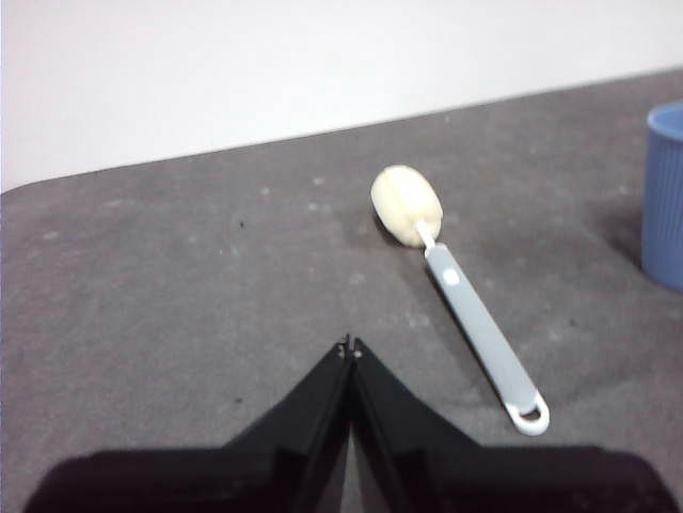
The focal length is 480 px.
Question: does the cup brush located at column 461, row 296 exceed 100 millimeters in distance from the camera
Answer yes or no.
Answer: yes

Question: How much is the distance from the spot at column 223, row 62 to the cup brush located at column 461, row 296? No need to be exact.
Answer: roughly 510 millimeters

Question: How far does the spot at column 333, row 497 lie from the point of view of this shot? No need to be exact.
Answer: roughly 104 millimeters

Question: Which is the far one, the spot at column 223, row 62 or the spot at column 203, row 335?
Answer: the spot at column 223, row 62

